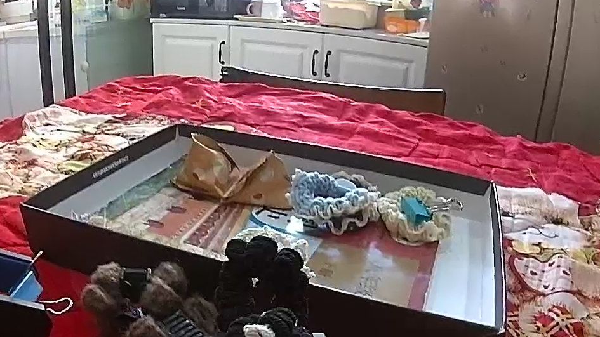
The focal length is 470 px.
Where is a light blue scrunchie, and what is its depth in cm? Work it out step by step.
Pixel: (317, 195)
Edges: (290, 192), (374, 204)
Span in pixels = √((374 − 290)² + (204 − 192)²) = 85 px
True span ≈ 6.3 cm
Distance from the camera = focal length × true span / span in pixels = 470 × 6.3 / 85 = 34.8 cm
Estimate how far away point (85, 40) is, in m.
1.93
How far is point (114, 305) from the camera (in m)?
0.23
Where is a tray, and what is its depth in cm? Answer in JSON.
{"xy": [444, 296], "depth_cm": 28.8}
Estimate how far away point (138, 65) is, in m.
2.25
